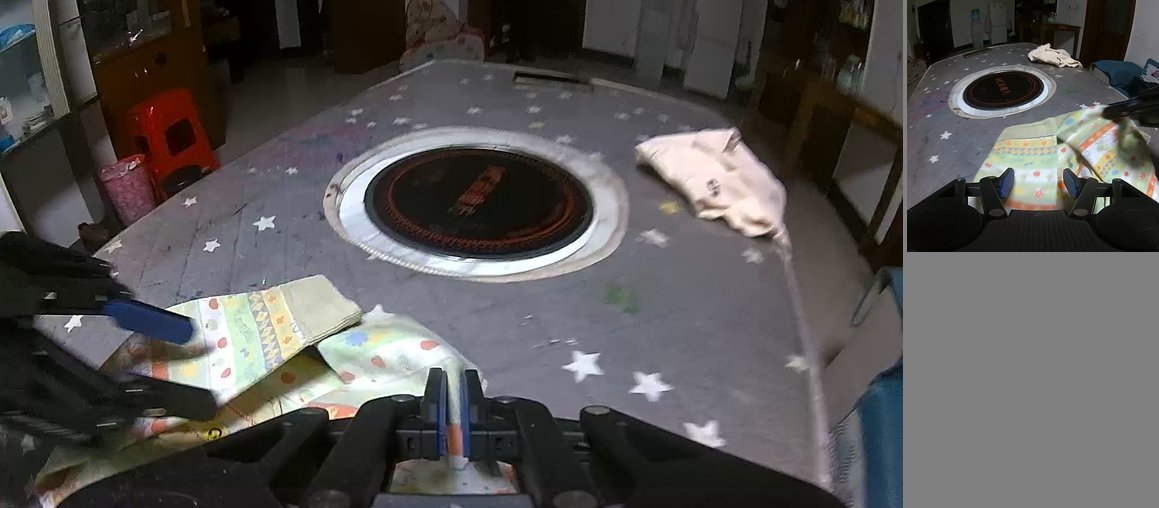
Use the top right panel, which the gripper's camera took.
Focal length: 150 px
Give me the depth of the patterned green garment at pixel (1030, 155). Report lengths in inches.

About 7.7 in.

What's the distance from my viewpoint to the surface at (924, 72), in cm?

About 234.5 cm.

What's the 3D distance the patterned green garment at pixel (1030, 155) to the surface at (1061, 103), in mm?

About 186 mm.

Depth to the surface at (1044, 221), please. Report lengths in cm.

About 5.2 cm.

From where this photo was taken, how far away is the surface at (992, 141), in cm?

About 24.8 cm.

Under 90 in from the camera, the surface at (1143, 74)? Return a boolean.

True

